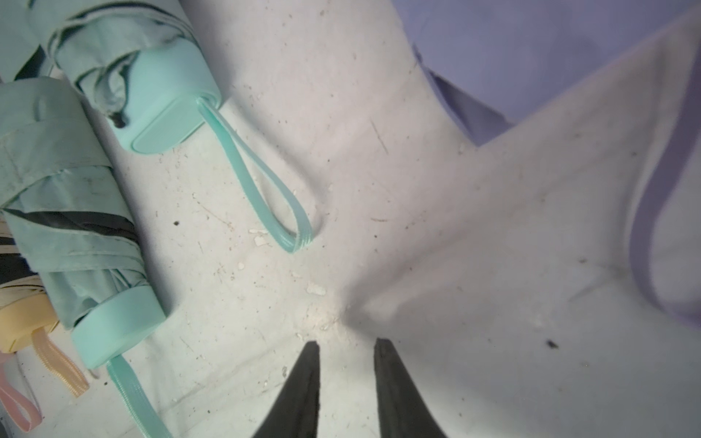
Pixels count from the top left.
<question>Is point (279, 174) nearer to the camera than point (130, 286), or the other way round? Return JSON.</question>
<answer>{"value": "point (279, 174)"}</answer>
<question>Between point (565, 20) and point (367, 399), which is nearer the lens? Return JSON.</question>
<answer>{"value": "point (565, 20)"}</answer>
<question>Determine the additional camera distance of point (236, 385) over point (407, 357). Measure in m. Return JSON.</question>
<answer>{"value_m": 0.038}</answer>
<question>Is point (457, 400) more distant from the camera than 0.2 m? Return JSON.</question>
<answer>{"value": false}</answer>
